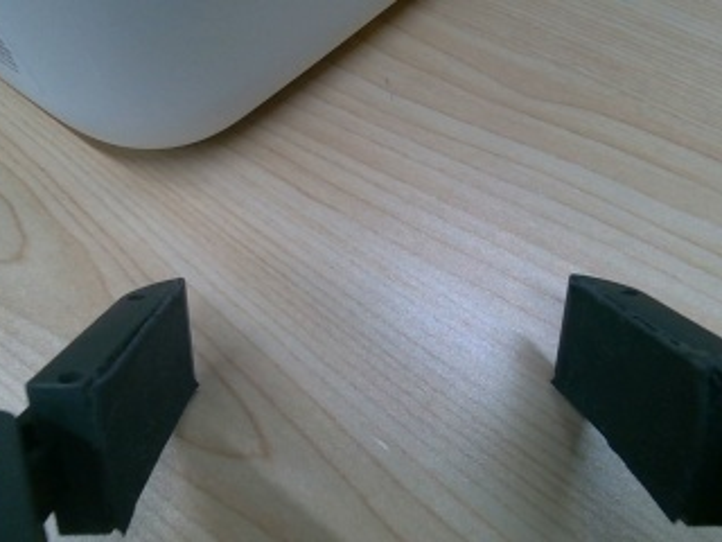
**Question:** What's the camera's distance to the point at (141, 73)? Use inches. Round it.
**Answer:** 4 inches

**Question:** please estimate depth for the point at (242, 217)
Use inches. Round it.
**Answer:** 5 inches

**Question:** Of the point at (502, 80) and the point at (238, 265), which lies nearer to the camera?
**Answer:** the point at (238, 265)

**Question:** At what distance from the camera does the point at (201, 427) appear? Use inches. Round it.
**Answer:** 4 inches

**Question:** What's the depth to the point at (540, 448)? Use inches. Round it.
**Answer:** 4 inches

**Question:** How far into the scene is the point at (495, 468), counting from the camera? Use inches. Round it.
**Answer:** 4 inches

